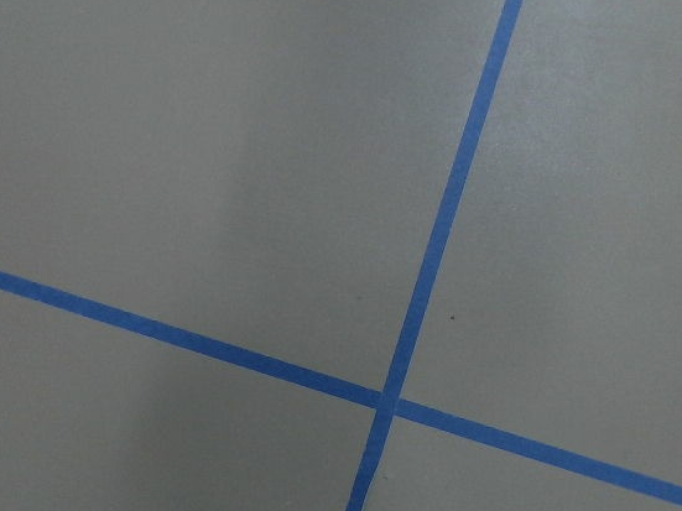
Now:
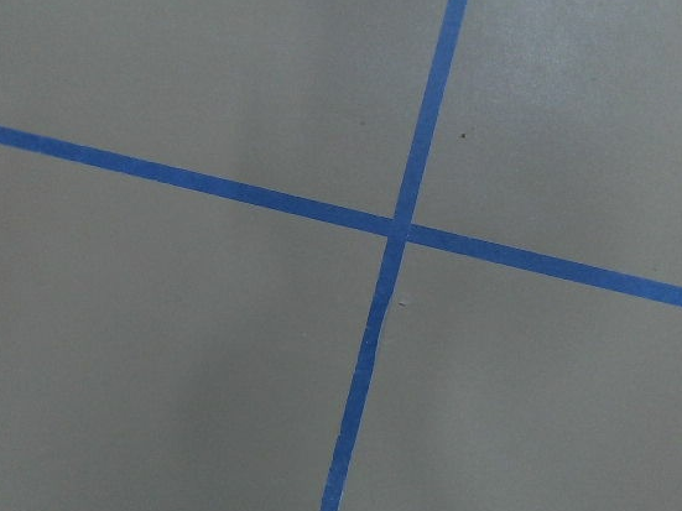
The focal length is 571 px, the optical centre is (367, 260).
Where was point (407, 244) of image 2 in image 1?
[395, 418]
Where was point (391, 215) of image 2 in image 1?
[381, 389]
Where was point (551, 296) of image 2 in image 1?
[529, 478]
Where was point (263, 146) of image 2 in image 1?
[261, 312]
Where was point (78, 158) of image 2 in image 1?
[76, 310]
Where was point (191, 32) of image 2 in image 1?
[200, 197]
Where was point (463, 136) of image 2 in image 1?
[453, 317]
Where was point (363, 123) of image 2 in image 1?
[359, 297]
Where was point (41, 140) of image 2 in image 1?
[40, 288]
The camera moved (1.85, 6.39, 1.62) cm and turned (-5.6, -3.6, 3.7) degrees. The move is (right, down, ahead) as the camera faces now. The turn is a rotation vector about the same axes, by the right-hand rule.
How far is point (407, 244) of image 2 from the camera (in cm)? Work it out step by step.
Same point in image 1: (395, 418)
Lens distortion: small
Corrected for the turn = (395, 418) rotated by (5.6, 3.6, -3.7) degrees = (438, 357)
Shift in y = 357 - 244 = 113 px
Pixels from centre = 357 - 260 = 97 px
Depth = (focal length × move down - pixels from centre × move ahead) / shift = (571 × 6.39 - 97 × 1.62) / 113 = (3648.69 - 157.14) / 113 = 3491.55 / 113 = 30.9 cm
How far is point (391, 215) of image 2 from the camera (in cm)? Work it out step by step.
Same point in image 1: (381, 389)
Lens distortion: small
Corrected for the turn = (381, 389) rotated by (5.6, 3.6, -3.7) degrees = (423, 330)
Shift in y = 330 - 215 = 115 px
Pixels from centre = 330 - 260 = 70 px
Depth = (focal length × move down - pixels from centre × move ahead) / shift = (571 × 6.39 - 70 × 1.62) / 115 = (3648.69 - 113.4) / 115 = 3535.29 / 115 = 30.7 cm
